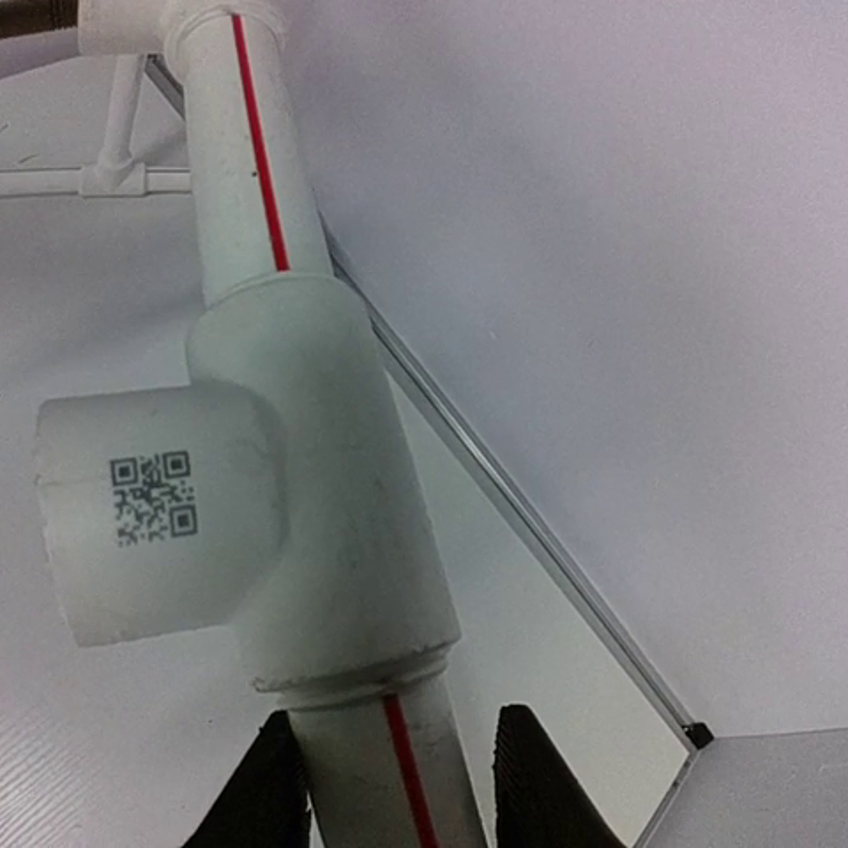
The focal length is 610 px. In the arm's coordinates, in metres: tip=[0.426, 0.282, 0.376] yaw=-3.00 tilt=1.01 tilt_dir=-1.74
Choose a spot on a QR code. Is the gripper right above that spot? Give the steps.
QR code: at (152, 486)
Going straight down, the gripper lands at: (417, 729)
Gap right in the image ≈ -0.047 m
Gap up in the image ≈ 0.030 m
Image right, in the arm's axes = (cos(yaw), sin(yaw)) = (cos(-3.00), sin(-3.00)) = (-0.990, -0.141)
Image up, in the arm's axes = (-sin(yaw), cos(yaw)) = (0.141, -0.990)
Move = gap right × image right + gap up × image up = -0.047 × (-0.990, -0.141) + 0.030 × (0.141, -0.990) = (0.051, -0.023) m
Goal = tip + move = (0.426, 0.282) + (0.051, -0.023) = (0.477, 0.259) m
Length of the move = √(0.051² + (-0.023)²) = 0.056 m
Lined up (within 0.02 m)? 0.056 ≥ 0.02, so no
